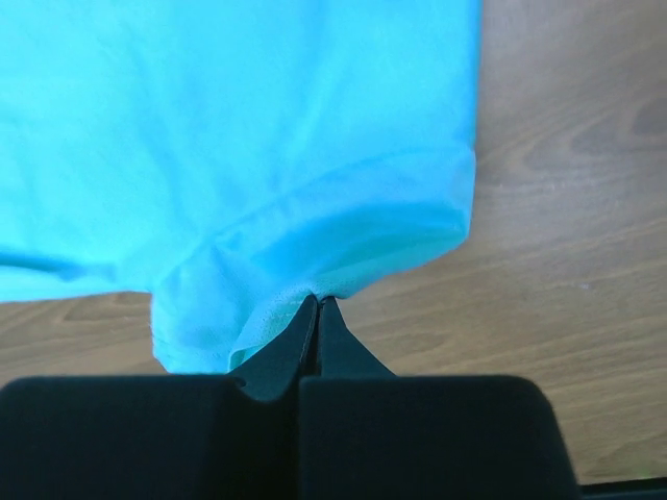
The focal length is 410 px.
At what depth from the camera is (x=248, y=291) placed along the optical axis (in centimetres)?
22.0

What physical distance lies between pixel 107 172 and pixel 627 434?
31.2 cm

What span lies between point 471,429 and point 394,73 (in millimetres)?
171

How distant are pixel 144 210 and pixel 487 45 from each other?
18.7 cm

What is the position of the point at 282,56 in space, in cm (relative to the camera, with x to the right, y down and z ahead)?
(-2.4, -8.8, 18.3)

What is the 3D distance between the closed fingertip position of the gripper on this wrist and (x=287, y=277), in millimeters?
65

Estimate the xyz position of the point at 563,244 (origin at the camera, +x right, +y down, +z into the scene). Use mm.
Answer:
(105, -4, 189)

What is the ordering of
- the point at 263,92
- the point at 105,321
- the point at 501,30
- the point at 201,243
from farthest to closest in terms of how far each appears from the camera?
1. the point at 105,321
2. the point at 201,243
3. the point at 263,92
4. the point at 501,30

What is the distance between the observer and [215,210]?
0.214 metres

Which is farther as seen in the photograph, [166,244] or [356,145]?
[166,244]

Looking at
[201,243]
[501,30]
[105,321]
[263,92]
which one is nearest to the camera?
[501,30]

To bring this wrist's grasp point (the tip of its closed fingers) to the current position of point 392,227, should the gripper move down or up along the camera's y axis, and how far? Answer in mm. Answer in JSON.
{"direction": "up", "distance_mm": 31}

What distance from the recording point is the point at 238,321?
0.225m

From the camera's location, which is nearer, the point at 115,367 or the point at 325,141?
the point at 325,141

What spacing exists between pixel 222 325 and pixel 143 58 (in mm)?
141

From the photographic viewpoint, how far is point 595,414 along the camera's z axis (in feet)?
0.702

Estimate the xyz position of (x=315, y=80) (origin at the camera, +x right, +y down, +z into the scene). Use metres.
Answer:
(-0.010, -0.077, 0.184)

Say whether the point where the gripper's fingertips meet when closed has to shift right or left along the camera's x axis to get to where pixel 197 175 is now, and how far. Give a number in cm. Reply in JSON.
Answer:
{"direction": "left", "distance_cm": 6.5}

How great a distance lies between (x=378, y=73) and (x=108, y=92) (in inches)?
5.37

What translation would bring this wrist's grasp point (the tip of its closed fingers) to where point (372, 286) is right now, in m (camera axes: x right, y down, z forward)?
(0.025, -0.002, 0.064)

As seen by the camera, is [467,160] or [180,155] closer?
[467,160]

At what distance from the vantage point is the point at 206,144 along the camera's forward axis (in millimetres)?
204

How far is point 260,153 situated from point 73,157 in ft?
0.354

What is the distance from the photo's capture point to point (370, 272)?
0.648 ft

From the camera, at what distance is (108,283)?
0.238 m

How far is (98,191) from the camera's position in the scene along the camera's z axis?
22.4cm

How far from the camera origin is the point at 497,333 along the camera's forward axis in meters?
0.209
